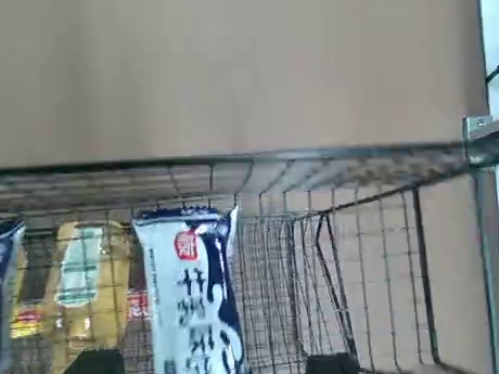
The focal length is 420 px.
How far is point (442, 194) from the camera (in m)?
0.594
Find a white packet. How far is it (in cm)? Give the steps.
Position in the image: (191, 307)
Edges: (151, 311), (235, 305)
Span in pixels = sqrt((235 - 151)**2 + (311 - 305)**2) = 84 px
Physical span ~ 3.9 cm
Distance from the camera = focal length * physical span / span in pixels = 420 * 3.9 / 84 = 19.5 cm
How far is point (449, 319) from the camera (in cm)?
59.1
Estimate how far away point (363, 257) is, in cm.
58.3
